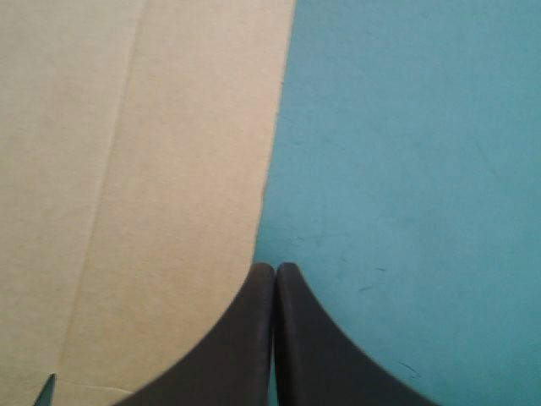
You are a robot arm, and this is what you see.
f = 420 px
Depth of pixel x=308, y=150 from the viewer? 27.3 cm
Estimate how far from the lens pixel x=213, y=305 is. 25.4 cm
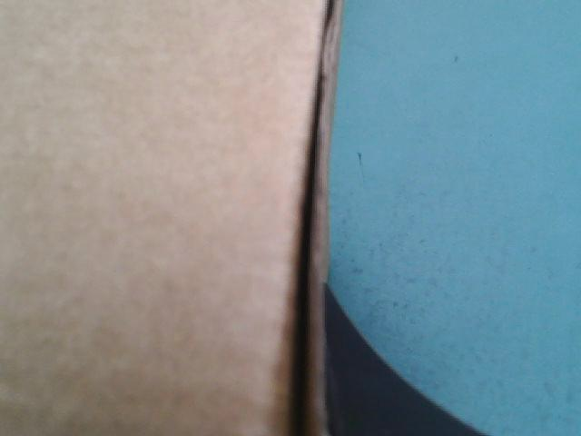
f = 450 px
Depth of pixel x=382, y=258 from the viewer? 25.1 cm
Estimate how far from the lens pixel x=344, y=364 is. 8.0 cm
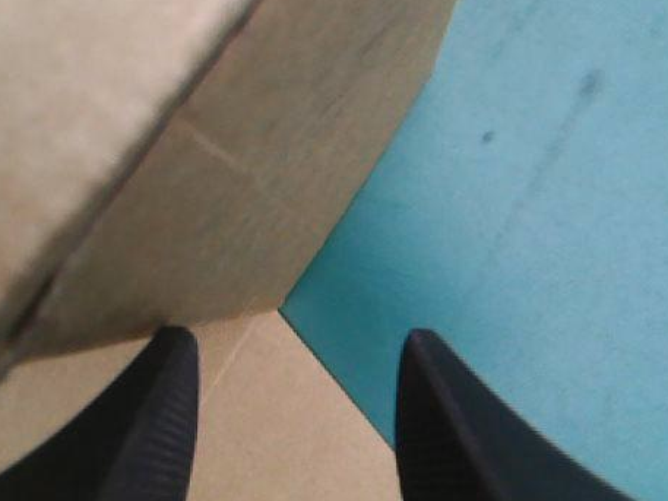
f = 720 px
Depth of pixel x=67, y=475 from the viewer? 7.6 cm
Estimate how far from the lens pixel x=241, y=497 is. 25.2 cm
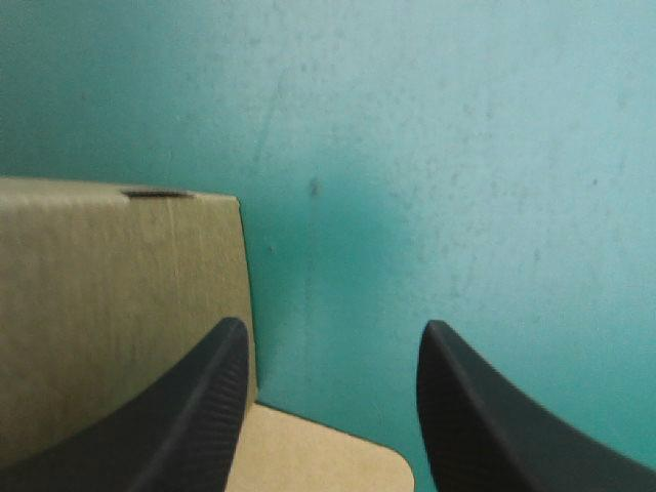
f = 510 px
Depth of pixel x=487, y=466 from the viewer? 7.6 cm
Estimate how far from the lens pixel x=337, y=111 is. 24.1 cm
